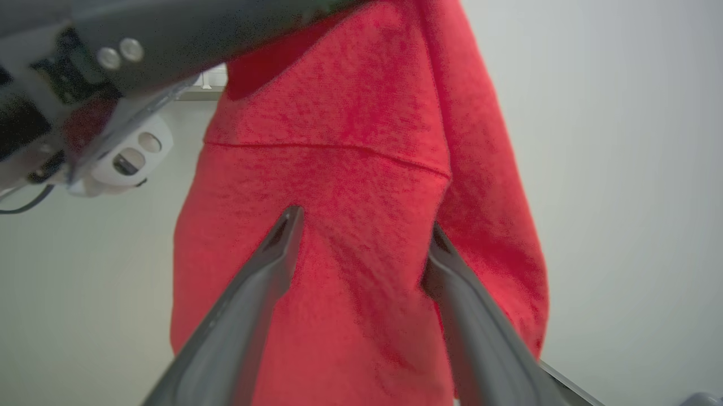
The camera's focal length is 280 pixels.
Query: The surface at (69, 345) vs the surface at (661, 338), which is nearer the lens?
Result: The surface at (661, 338)
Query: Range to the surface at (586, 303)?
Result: ~54.7 centimeters
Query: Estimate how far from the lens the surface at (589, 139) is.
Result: ~48.3 centimeters
